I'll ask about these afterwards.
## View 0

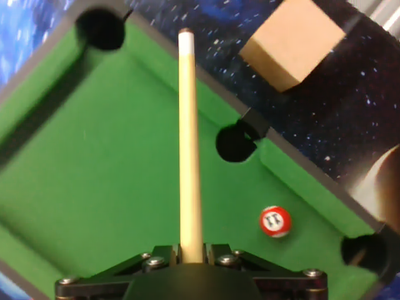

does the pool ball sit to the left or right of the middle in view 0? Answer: right
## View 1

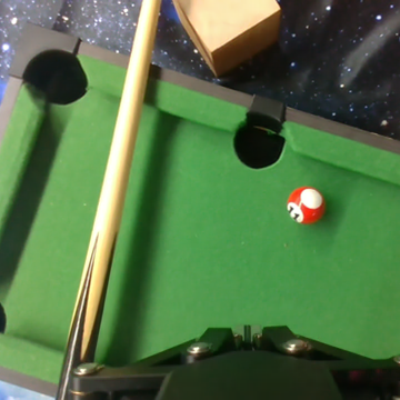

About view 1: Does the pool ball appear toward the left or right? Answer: right
